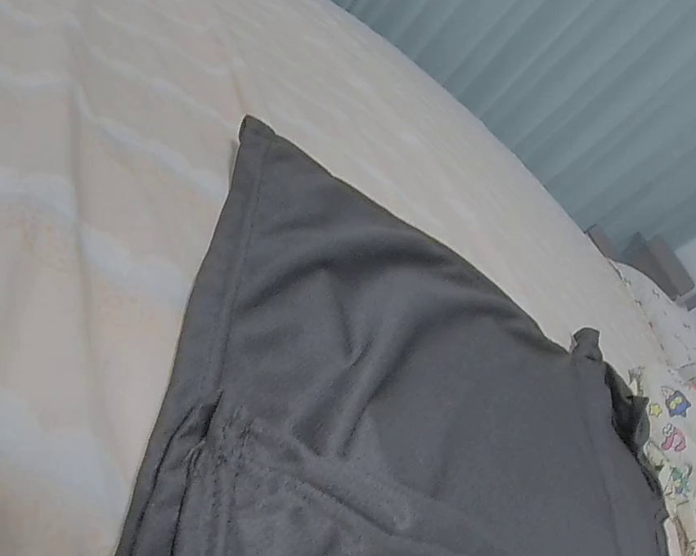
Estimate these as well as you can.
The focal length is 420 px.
what depth is the surface at column 568, row 135 at
Answer:
164.0 cm.
What is the direct line distance between the surface at column 274, row 176 and the surface at column 125, row 78?
Answer:
11.3 cm.
Could you estimate how far the surface at column 346, row 154 is from the camera?
Answer:
34.5 cm.
